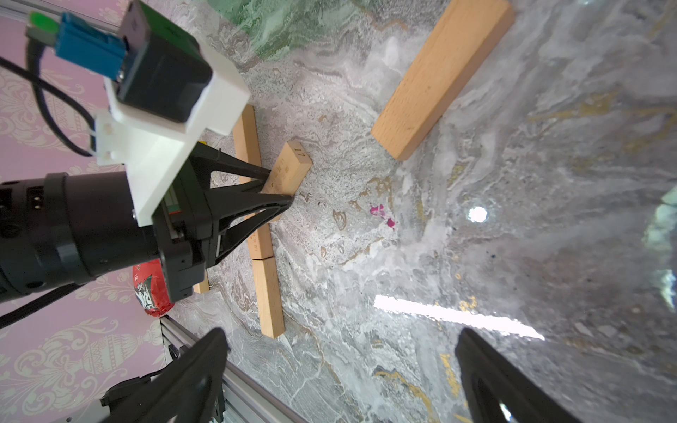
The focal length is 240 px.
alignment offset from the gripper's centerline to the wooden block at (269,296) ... Left by 7 centimetres and down by 10 centimetres
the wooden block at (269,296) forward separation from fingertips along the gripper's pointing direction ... 12 centimetres
